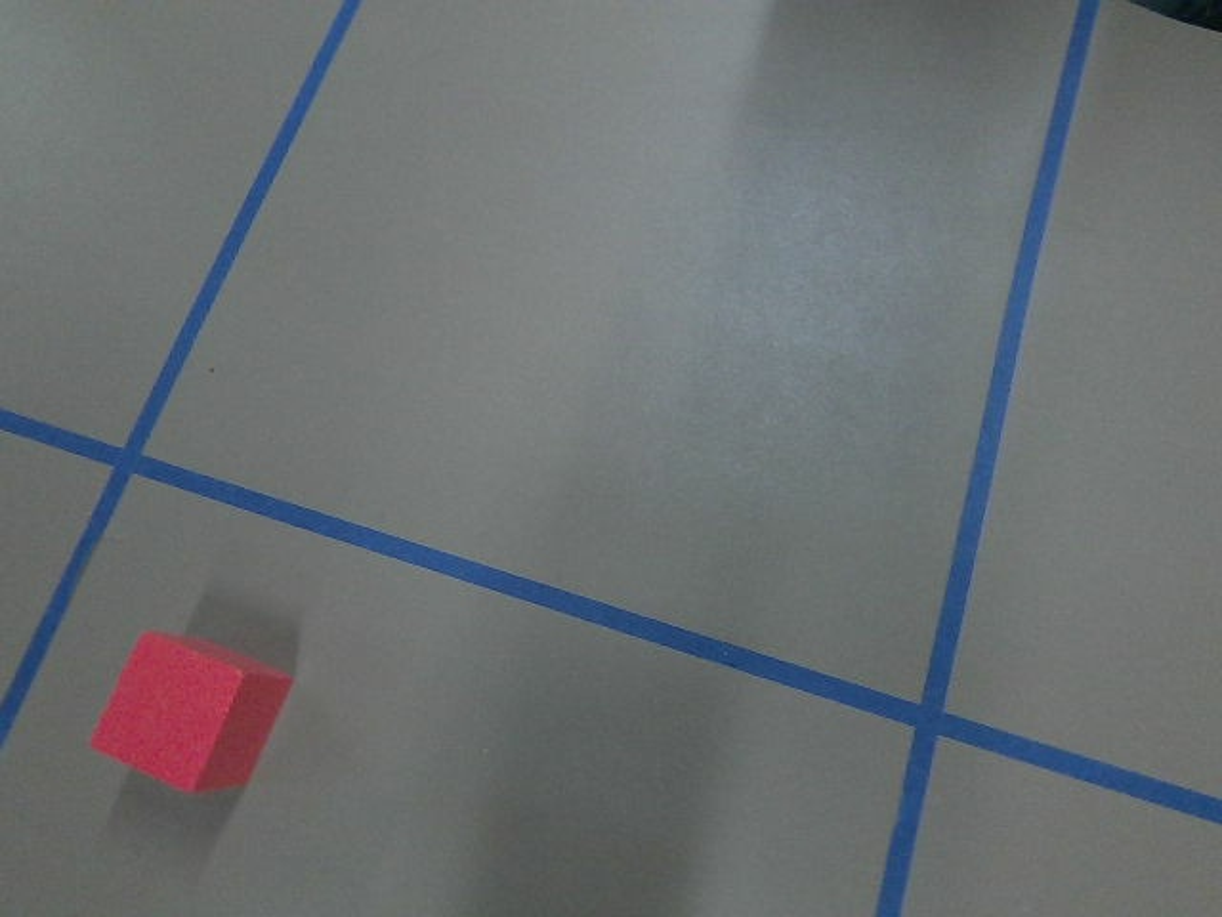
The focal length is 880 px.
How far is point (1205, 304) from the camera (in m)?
0.434
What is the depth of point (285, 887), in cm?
38.8
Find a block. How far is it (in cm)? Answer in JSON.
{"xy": [188, 717], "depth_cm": 35.8}
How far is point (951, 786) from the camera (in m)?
0.383
